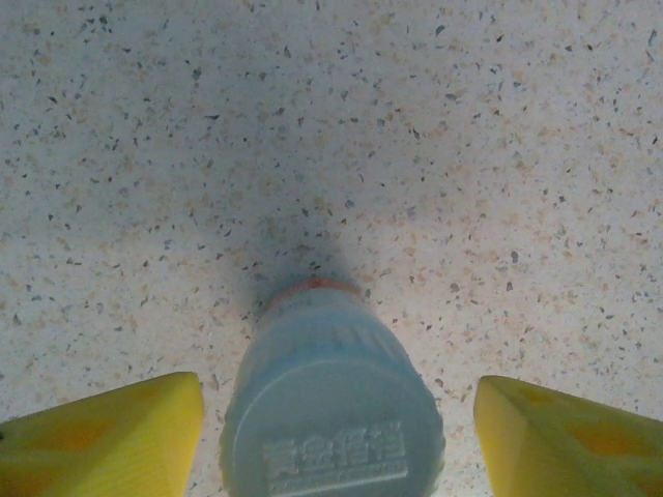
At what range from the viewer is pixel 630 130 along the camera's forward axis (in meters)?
0.159

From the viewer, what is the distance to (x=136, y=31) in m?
0.144

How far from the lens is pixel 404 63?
0.498ft

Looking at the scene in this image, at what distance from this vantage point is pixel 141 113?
0.145 metres

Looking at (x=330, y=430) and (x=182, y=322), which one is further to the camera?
(x=182, y=322)

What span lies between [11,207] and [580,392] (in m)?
0.229

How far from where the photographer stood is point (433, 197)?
15.4 centimetres

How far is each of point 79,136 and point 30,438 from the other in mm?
114

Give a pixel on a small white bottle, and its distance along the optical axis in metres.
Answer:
(332, 414), 0.071 metres

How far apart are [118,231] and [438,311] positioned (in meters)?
0.123

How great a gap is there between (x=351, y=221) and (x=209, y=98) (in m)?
0.069

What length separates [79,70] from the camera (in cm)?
14.3

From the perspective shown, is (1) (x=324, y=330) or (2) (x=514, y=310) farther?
(2) (x=514, y=310)

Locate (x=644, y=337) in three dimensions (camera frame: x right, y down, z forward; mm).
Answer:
(128, 36, 163)

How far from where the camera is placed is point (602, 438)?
6.9 cm

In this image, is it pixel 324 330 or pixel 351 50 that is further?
pixel 351 50

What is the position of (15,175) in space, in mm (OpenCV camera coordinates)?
(-113, -26, 143)

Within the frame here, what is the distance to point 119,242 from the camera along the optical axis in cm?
14.6
